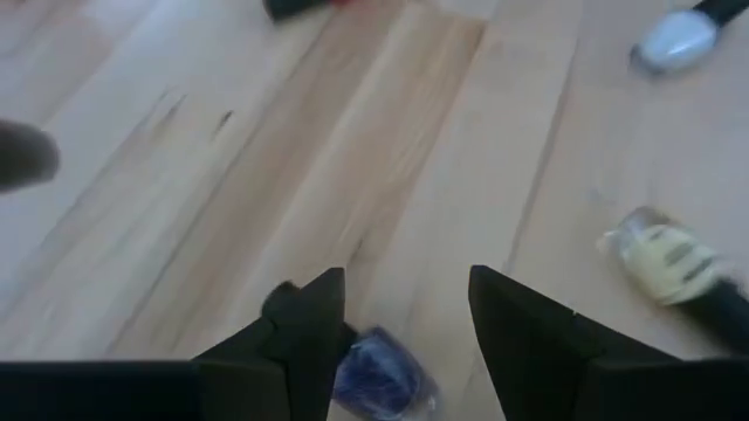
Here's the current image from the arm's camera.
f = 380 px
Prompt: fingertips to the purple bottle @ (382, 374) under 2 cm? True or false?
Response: false

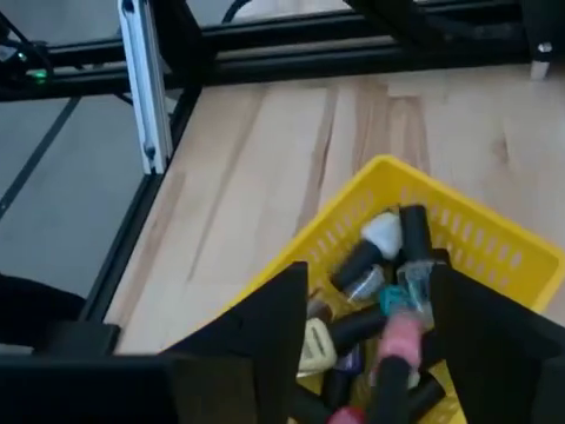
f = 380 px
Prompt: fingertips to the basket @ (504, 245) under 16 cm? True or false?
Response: true

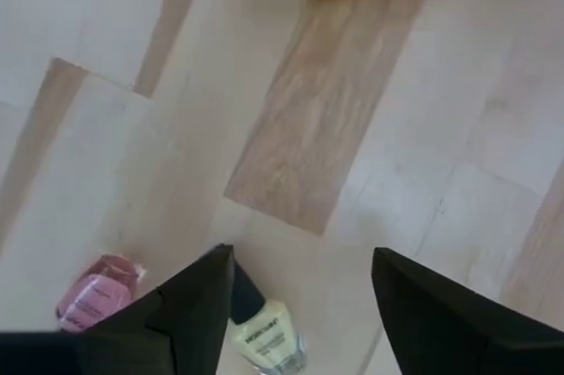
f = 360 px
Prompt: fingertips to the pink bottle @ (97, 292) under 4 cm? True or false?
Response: false

